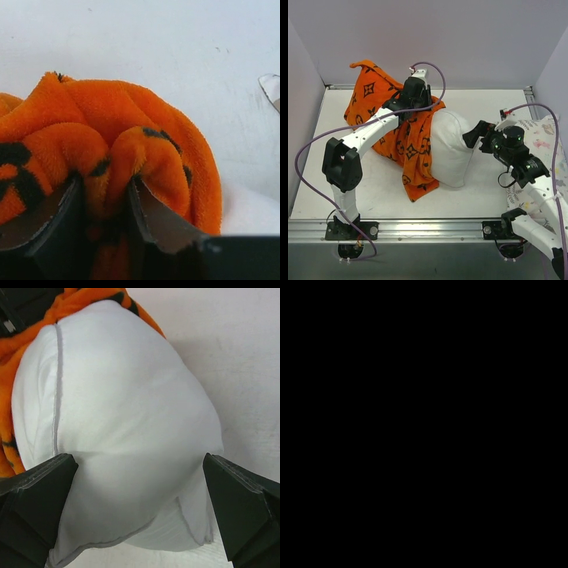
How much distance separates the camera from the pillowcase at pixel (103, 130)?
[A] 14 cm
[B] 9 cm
A
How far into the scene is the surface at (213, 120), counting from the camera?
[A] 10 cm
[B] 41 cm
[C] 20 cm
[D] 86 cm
B
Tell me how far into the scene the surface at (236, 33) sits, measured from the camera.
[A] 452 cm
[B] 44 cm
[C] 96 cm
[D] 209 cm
B
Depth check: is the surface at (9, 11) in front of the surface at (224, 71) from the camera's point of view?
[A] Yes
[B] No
A
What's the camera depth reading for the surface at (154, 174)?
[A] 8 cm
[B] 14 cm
B
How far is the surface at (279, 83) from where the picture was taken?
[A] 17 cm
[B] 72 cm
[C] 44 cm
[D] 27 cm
C
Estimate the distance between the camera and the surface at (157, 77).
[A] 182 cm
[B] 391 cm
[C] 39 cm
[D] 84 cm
C
